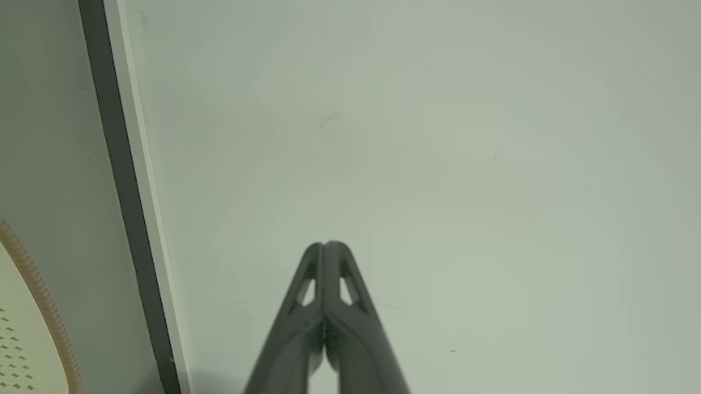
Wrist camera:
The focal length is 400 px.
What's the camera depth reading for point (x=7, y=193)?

around 41.4 centimetres

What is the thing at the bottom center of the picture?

It is a grey two-fingered gripper with its tips together.

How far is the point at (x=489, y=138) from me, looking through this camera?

around 51.9 centimetres

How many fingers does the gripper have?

Two fingers.

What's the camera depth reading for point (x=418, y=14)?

around 49.3 centimetres

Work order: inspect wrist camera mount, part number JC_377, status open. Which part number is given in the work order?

The part number is JC_377.

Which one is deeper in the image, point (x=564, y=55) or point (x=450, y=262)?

point (x=450, y=262)

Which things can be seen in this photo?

A grey gripper, a plain pale surface with a dark strip along its edge, and part of a cream object with small holes and an orange-brown rim.

